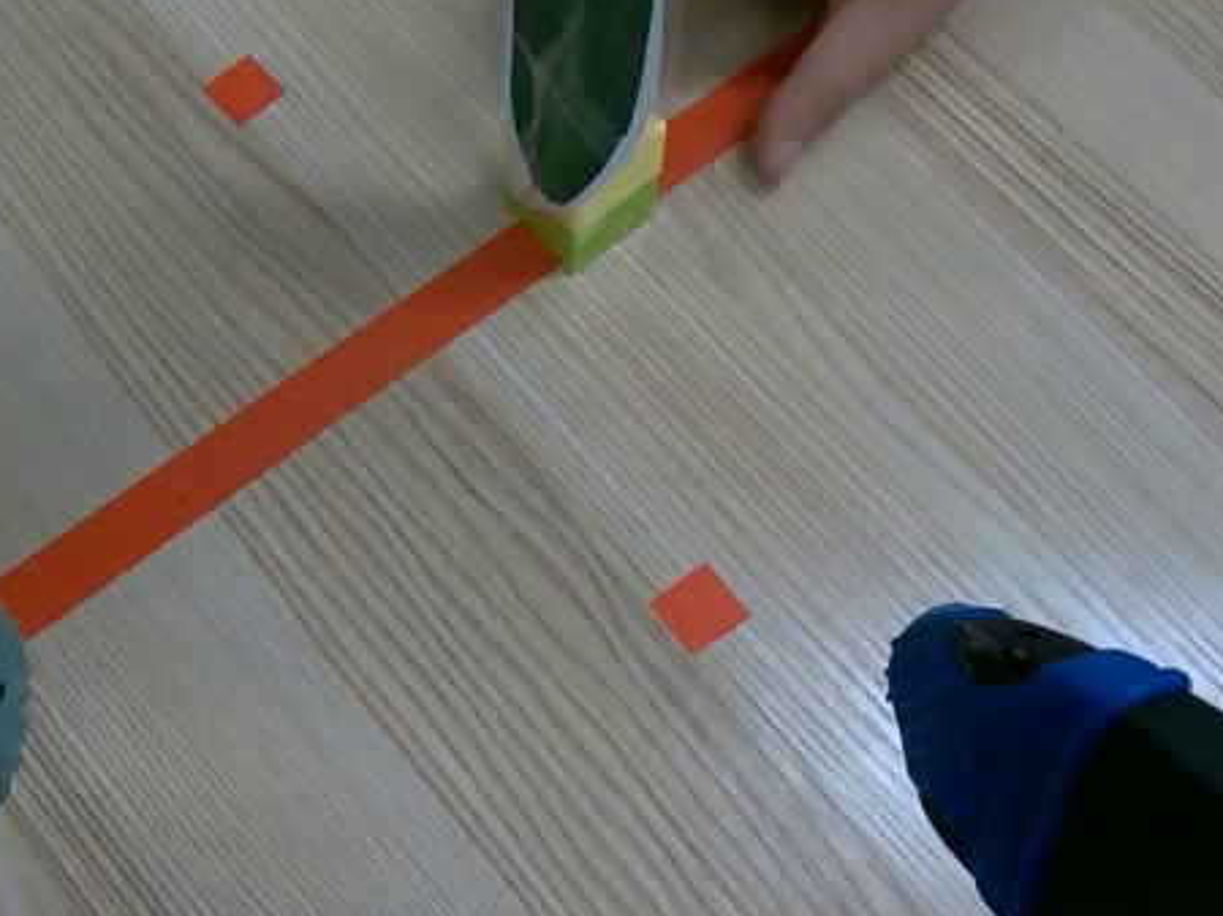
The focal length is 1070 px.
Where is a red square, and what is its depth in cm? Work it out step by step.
Pixel: (699, 607)
Edges: (669, 632), (727, 588)
Apparent size = sqrt((727 - 669)^2 + (632 - 588)^2) = 73 px
True size: about 2.0 cm
Distance = focal length * true size / apparent size = 1070 * 2.0 / 73 = 29.3 cm
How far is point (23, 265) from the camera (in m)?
0.31
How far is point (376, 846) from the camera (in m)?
0.27
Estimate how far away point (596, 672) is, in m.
0.28
